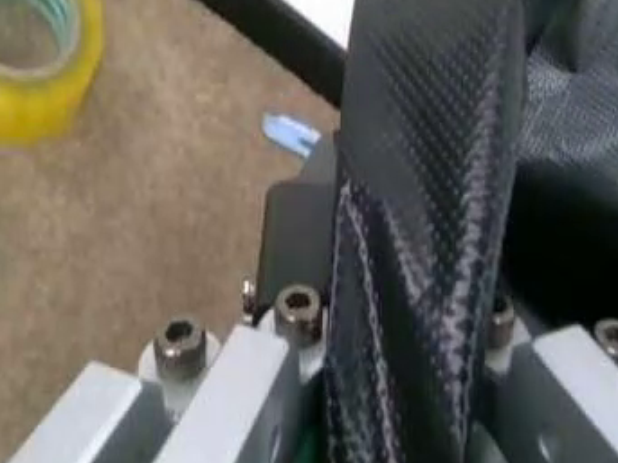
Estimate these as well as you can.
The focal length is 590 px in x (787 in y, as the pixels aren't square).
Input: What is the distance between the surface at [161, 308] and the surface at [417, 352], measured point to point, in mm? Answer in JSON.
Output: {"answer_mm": 380}
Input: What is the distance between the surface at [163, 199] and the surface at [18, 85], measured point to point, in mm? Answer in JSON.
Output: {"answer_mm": 125}
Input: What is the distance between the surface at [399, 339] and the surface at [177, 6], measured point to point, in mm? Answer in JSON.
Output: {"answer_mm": 486}
